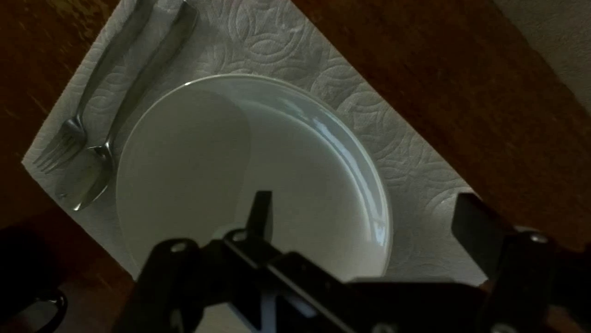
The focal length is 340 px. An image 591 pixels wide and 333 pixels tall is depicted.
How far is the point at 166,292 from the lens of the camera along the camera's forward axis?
87 millimetres

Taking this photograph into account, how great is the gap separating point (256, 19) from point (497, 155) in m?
0.196

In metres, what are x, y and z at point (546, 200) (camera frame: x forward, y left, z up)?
(0.237, -0.174, -0.023)

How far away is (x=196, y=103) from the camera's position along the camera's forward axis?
0.247 m

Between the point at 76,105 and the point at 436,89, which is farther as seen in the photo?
the point at 76,105

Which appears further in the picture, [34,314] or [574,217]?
[34,314]

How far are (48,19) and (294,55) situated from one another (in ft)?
0.703

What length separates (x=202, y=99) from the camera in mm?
245

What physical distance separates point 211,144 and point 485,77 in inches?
7.91

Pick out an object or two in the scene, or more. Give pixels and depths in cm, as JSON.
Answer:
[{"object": "fork", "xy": [66, 139], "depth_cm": 30.5}, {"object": "white placemat", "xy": [397, 143], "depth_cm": 24.5}, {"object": "round white plate", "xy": [286, 152], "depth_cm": 25.7}]

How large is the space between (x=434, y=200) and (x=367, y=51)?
119mm

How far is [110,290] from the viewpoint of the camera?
0.350m

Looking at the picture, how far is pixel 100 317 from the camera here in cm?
36.4

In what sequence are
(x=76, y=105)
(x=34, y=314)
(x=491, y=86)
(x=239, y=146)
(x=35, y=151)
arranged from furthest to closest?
(x=34, y=314), (x=35, y=151), (x=76, y=105), (x=239, y=146), (x=491, y=86)

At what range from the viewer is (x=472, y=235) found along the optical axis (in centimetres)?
14.3

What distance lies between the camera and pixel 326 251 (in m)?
0.273

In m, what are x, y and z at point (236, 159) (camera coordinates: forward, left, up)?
(0.268, 0.049, 0.006)

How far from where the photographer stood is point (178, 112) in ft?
0.824
